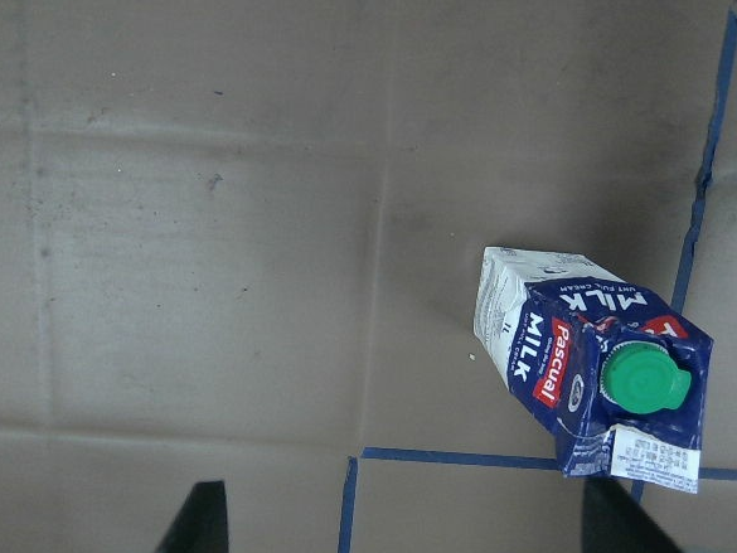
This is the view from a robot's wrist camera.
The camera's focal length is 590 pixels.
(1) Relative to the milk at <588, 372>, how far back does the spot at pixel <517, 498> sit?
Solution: About 22.1 cm.
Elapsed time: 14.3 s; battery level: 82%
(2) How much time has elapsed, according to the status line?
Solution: The elapsed time is 14.3 s.
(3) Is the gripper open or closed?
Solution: It is open.
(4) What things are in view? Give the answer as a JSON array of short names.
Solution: ["milk carton", "blue tape", "brown-grey surface", "gripper fingers"]
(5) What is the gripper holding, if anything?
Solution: The gripper is not holding anything.
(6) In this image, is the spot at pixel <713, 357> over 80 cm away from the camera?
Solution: nope
